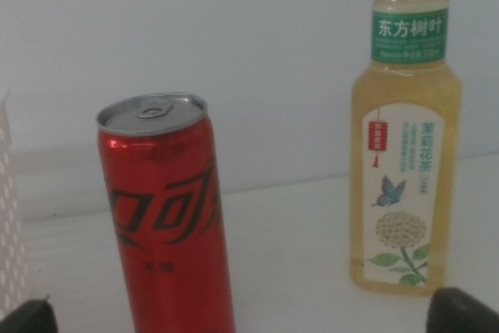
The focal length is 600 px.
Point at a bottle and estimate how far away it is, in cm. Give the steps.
Pixel: (409, 89)
Edges: (352, 121), (457, 124)
Size in pixels = √((457 - 352)² + (124 - 121)²) = 105 px
Physical size ≈ 5.6 cm
Distance = focal length × physical size / size in pixels = 600 × 5.6 / 105 = 32.0 cm
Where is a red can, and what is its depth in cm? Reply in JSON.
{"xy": [157, 139], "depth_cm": 25.8}
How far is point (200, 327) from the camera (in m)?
0.316
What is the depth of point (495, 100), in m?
0.561
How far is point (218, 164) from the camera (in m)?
0.547
